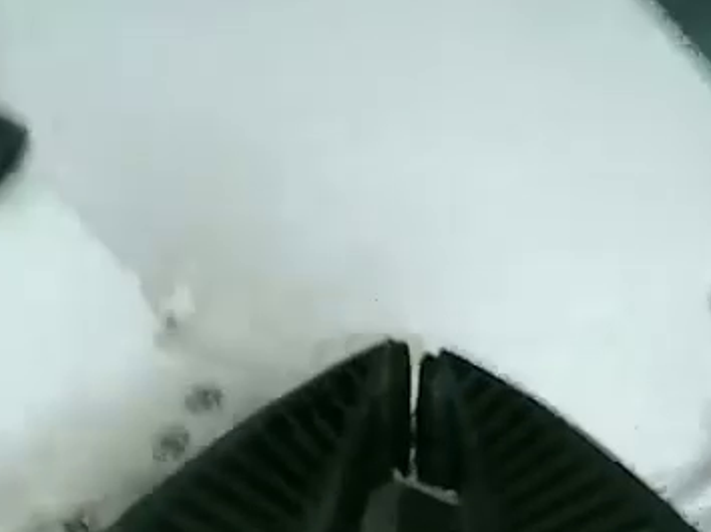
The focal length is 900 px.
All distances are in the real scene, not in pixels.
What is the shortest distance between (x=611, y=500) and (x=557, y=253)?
0.43 meters

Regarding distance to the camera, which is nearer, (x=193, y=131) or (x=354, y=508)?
(x=354, y=508)

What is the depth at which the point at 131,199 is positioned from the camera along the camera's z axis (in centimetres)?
48.4

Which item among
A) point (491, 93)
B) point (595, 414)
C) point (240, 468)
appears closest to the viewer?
point (240, 468)

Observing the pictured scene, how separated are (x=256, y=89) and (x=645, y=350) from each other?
0.27 m

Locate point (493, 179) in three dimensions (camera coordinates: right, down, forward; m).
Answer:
(0.083, -0.052, 0.542)

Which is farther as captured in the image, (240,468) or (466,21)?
(466,21)

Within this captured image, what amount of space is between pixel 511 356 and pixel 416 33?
250 millimetres

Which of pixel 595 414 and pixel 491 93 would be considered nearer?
pixel 595 414

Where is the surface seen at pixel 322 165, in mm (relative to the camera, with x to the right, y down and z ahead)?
(-19, -58, 522)

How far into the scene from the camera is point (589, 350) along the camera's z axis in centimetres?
48.2

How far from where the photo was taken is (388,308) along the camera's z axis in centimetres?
47.3

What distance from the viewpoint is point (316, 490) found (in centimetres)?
10.1

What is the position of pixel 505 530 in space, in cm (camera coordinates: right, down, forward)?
(1.6, 2.9, 9.7)

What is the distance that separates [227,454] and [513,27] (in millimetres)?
573

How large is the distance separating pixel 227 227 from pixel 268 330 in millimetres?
65

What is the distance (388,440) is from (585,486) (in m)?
0.03

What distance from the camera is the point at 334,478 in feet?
0.34

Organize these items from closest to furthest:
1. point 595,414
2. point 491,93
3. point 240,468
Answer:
point 240,468 → point 595,414 → point 491,93

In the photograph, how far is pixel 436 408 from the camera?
12.3cm

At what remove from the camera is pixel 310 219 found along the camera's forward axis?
49.7 cm

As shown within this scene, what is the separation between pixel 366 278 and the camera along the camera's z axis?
0.48m

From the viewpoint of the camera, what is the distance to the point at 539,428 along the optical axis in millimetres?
114
